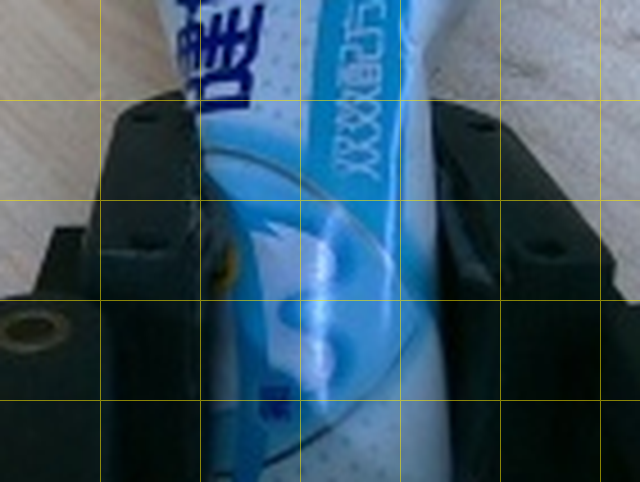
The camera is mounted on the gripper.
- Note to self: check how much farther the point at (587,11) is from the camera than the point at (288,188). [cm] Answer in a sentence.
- The point at (587,11) is farther by 4.0 cm.
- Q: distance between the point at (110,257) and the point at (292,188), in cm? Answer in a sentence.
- That's roughly 1.6 cm.
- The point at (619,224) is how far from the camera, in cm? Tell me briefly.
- Somewhere near 12.2 cm.
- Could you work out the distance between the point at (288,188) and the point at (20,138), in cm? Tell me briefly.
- approx 4.9 cm
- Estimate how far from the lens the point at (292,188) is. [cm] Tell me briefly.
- Roughly 8.2 cm from the viewpoint.
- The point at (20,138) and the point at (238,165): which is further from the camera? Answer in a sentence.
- The point at (20,138) sits farther back.
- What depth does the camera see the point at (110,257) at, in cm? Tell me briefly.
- Maybe 7.5 cm.
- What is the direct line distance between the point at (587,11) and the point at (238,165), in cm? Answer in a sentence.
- My estimate is 6.0 cm.
